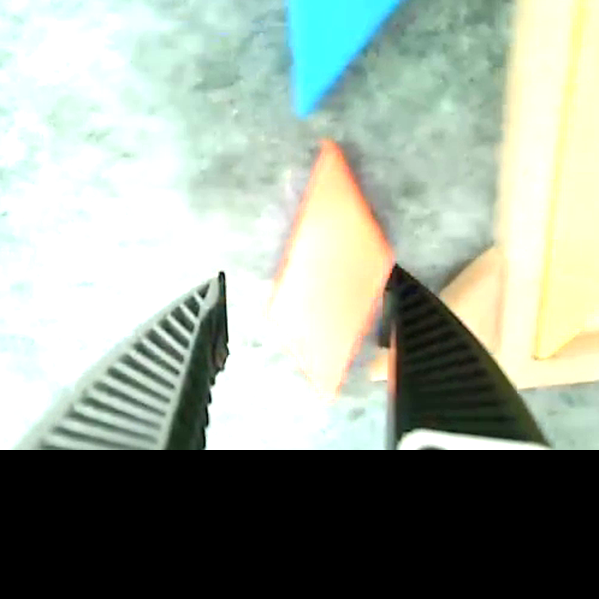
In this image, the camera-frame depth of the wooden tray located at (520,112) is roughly 11.9 centimetres.
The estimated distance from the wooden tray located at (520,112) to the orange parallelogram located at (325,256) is 5.2 centimetres.
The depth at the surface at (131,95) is 11.9 centimetres.
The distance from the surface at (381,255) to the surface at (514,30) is 5.6 centimetres.
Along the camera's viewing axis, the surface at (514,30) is 11.8 centimetres out.
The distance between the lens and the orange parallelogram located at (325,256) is 12.9 centimetres.
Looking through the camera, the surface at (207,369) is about 10.4 centimetres away.
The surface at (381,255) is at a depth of 12.6 centimetres.
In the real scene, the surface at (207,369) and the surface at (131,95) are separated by 6.1 centimetres, point to point.
